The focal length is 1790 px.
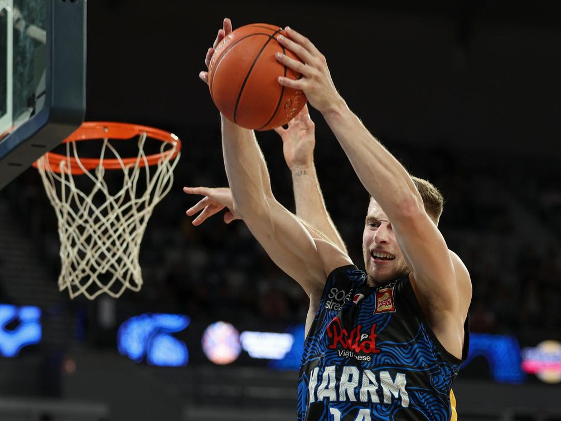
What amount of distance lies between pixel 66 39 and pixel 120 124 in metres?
3.73

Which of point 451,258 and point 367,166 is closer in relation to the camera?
point 367,166

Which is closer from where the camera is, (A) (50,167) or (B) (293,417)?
(A) (50,167)

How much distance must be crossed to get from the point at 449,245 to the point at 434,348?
26.1m

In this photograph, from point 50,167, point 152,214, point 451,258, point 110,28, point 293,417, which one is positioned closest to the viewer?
point 451,258

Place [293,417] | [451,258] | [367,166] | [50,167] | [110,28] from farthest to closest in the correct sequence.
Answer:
[110,28]
[293,417]
[50,167]
[451,258]
[367,166]

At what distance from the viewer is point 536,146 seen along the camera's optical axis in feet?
131

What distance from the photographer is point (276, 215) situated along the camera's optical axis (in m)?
7.21

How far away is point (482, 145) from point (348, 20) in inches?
167

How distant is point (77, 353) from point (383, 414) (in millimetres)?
15945

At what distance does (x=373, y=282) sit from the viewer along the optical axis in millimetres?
6918

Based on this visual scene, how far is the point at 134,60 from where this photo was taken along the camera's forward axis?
3641cm

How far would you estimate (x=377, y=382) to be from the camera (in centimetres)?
634

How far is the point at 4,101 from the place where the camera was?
7.27 m

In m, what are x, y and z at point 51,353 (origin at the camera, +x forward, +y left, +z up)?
(21.94, 2.81, -1.75)

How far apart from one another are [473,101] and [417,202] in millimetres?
33808

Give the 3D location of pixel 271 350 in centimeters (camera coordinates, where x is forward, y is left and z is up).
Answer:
(2389, 12, -187)

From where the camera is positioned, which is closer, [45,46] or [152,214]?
[45,46]

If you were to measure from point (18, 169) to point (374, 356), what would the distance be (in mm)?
1611

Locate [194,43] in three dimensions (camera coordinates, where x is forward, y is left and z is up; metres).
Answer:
(36.50, 1.75, 3.42)

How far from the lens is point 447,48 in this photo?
38845mm

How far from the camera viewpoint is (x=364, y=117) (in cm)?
3850

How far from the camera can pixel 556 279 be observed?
31576 mm
